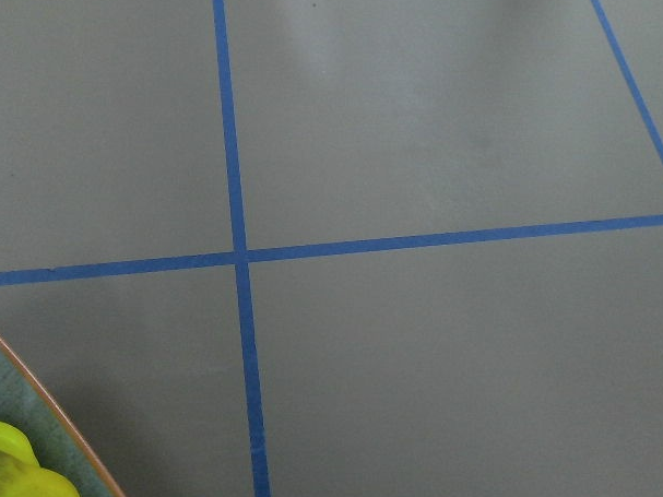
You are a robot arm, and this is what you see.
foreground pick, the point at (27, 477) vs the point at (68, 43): point at (27, 477)
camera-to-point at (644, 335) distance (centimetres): 41.1
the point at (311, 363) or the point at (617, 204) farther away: point at (617, 204)
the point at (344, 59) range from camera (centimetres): 46.7
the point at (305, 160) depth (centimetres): 42.4
